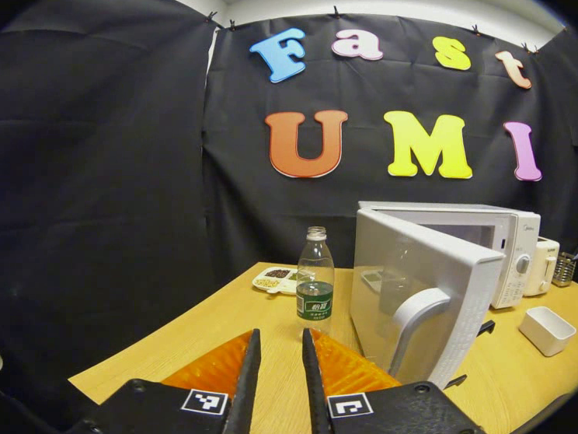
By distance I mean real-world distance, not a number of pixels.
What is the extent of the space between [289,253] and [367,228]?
53.5 cm

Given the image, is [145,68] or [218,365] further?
[145,68]

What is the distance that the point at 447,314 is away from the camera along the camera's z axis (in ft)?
0.424

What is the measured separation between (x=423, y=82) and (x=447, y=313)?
1014 millimetres

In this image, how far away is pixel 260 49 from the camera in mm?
848

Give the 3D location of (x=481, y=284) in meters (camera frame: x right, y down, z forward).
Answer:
(0.119, 0.047, 0.114)

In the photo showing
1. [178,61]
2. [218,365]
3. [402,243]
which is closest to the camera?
[218,365]

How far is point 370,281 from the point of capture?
33.4 centimetres

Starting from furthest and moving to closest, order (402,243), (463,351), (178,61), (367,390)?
1. (178,61)
2. (402,243)
3. (463,351)
4. (367,390)

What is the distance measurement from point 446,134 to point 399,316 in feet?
2.919

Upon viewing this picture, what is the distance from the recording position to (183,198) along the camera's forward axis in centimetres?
79.1

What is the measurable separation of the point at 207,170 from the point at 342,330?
0.749 meters

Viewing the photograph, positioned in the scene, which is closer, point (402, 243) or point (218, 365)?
point (218, 365)

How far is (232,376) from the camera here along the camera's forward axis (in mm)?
81

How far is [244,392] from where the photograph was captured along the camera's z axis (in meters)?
0.070

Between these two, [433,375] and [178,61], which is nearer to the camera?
[433,375]

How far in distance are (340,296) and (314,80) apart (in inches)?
33.94

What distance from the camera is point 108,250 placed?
1.905 ft

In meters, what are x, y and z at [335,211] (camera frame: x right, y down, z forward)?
(0.158, -0.023, 0.837)

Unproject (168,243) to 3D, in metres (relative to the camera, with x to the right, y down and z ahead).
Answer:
(-0.399, 0.098, 0.747)

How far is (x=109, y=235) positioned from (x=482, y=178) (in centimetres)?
126.9

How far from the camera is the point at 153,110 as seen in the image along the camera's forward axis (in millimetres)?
662

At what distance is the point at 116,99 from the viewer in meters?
0.544
